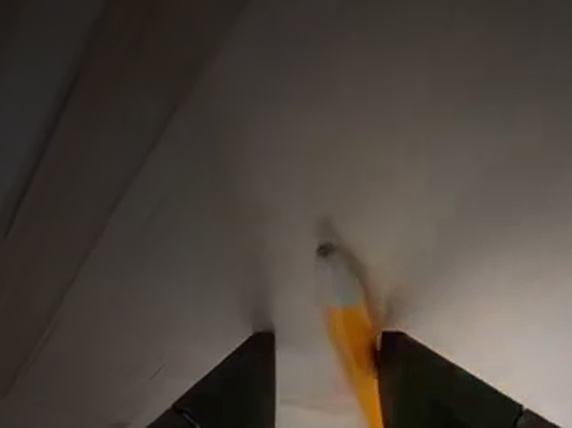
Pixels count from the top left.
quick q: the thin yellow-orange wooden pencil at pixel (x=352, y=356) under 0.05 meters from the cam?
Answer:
Nope.
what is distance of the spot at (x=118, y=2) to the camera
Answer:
0.060 meters.
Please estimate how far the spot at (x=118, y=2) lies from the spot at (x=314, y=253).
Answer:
0.049 meters.
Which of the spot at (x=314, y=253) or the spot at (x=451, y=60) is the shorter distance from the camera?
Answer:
The spot at (x=451, y=60).
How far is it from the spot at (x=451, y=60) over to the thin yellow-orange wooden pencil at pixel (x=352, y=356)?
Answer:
0.066 meters.
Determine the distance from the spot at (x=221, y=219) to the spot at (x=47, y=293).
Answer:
0.032 meters.
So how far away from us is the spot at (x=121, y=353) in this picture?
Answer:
0.110 meters.
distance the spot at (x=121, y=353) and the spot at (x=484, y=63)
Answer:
0.081 meters.
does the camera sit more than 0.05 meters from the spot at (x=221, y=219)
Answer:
Yep.
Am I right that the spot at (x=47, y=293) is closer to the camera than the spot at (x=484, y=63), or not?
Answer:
Nope.
